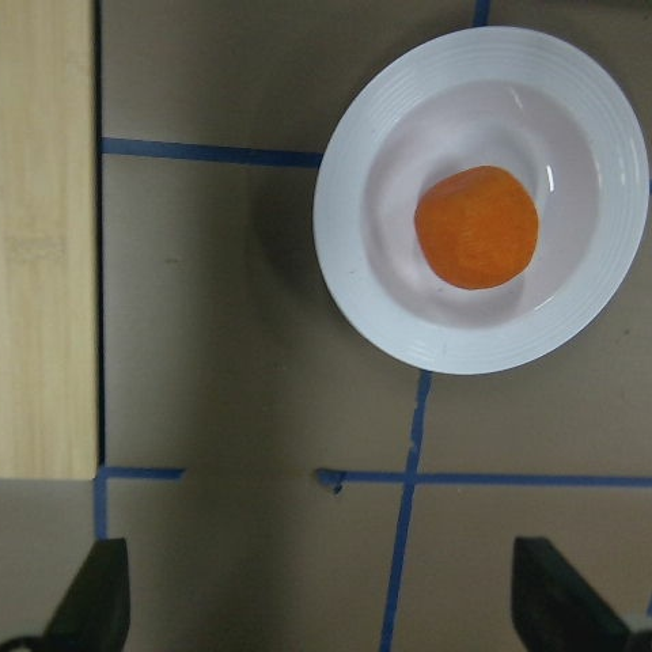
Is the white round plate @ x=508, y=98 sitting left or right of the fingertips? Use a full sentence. For alignment with the white round plate @ x=508, y=98, the direction of travel is right.
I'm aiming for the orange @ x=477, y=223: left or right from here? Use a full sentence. From the hand's current position, the orange @ x=477, y=223 is to the right.
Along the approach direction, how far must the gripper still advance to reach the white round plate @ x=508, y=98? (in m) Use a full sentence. The axial distance from the jaws to the white round plate @ x=508, y=98 is 0.287m.
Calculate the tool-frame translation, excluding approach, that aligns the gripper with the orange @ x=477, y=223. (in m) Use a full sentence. The alignment correction needed for the orange @ x=477, y=223 in the gripper frame is 0.124m to the right and 0.099m up.
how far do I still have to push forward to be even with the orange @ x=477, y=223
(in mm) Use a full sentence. The orange @ x=477, y=223 lies ahead of the gripper tips, along the gripper axis, by 256mm.
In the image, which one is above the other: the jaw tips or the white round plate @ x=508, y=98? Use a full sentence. In the image, the white round plate @ x=508, y=98 is above the jaw tips.
